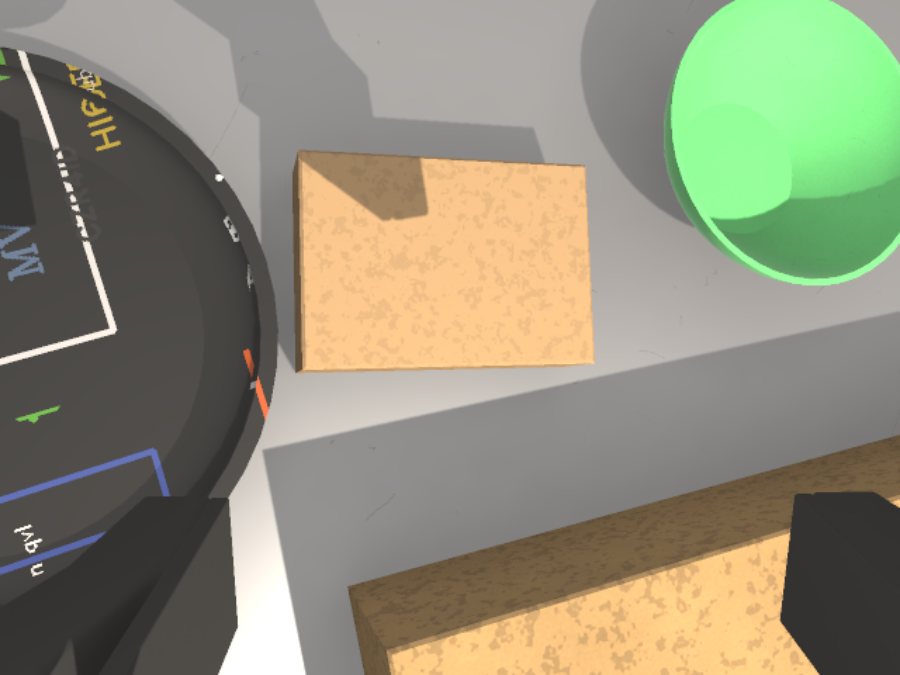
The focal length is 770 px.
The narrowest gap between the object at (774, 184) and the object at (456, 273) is 0.022 m.
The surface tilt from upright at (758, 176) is 90 deg.
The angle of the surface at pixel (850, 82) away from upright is 30 deg.
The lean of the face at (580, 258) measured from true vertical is 90 deg.
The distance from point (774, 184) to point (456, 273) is 0.117 m.
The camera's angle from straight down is 16 deg.
